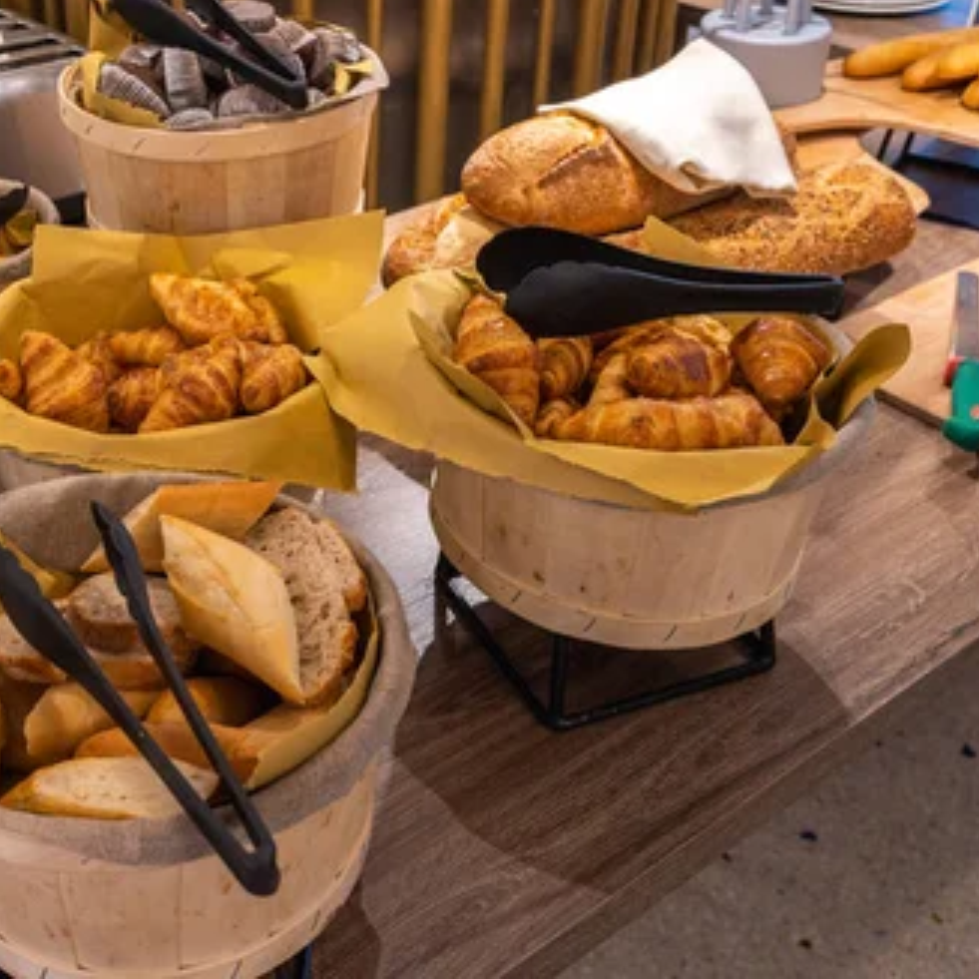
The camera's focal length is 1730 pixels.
**Question:** Farther one, the white cloth napkin or the black tongs @ column 121, row 711? Reply in plain English.
**Answer:** The white cloth napkin is the farther one.

**Question:** What's the z-distance of the wooden basket @ column 633, row 555 from the camera, in centimeters? Reply in plain English.
**Answer:** About 110.8 centimetres.

